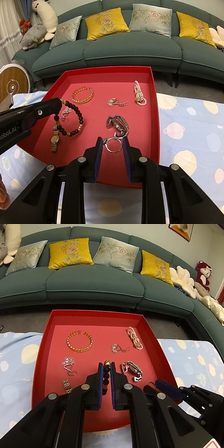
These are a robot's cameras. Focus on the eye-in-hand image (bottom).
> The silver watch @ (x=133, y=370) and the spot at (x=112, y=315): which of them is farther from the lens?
The spot at (x=112, y=315) lies farther out.
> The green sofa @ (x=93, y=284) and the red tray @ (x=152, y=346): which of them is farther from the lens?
The green sofa lies farther out.
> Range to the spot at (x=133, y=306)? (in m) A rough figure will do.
About 0.85 metres.
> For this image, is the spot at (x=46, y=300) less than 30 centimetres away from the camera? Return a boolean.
false
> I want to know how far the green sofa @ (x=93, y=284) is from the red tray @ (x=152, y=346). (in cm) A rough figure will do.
approx 56 centimetres
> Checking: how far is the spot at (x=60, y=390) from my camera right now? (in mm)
Roughly 152 millimetres from the viewpoint.
